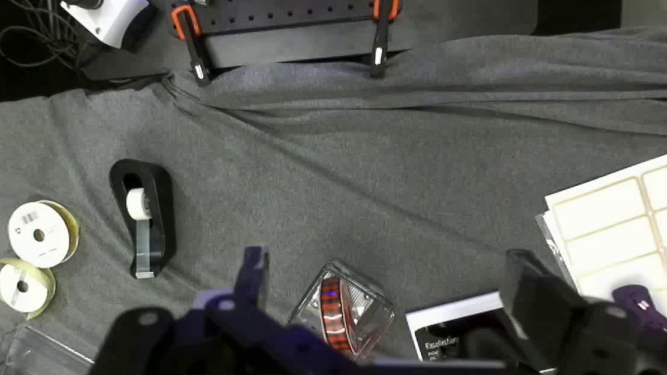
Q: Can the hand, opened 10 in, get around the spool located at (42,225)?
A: Yep.
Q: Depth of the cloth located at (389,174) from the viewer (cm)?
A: Roughly 59.0 cm.
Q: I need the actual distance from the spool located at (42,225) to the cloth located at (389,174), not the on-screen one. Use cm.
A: Roughly 51.3 cm.
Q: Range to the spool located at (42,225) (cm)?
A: Roughly 65.5 cm.
